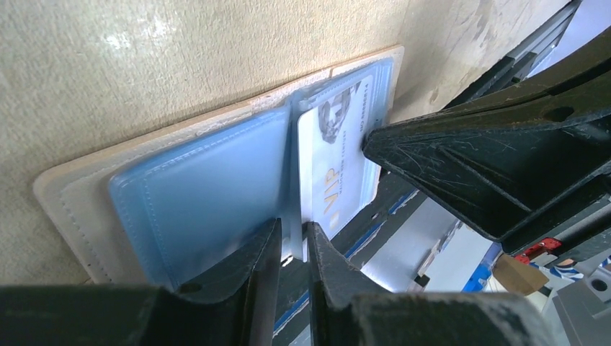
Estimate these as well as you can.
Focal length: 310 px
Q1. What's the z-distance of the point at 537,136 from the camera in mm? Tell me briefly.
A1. Roughly 128 millimeters from the viewpoint.

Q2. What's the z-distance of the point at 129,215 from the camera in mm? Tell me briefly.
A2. Roughly 87 millimeters from the viewpoint.

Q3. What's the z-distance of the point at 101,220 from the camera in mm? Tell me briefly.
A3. Roughly 83 millimeters from the viewpoint.

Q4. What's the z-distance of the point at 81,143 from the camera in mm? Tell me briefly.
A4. Roughly 72 millimeters from the viewpoint.

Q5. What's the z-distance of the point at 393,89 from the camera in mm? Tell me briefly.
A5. Roughly 176 millimeters from the viewpoint.

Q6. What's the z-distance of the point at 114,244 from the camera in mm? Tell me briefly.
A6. Roughly 90 millimeters from the viewpoint.

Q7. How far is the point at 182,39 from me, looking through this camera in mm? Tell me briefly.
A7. 78 millimeters from the camera.

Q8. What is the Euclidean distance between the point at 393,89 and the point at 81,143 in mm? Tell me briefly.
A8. I'd say 151 millimeters.

